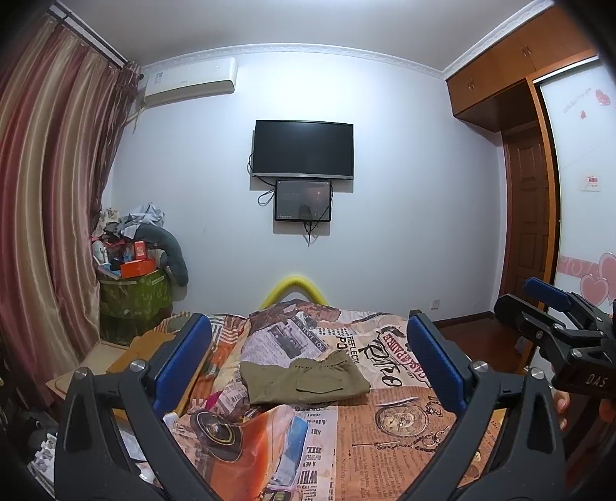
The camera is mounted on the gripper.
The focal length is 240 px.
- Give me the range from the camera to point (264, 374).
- 0.60 metres.
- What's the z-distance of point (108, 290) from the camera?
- 1.19 metres.
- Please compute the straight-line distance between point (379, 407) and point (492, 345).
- 1.80 metres.
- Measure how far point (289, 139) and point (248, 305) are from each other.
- 1.30 metres.
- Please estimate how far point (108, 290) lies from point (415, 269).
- 2.40 metres.
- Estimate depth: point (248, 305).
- 1.78 metres.
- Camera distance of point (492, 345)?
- 1.49 metres.
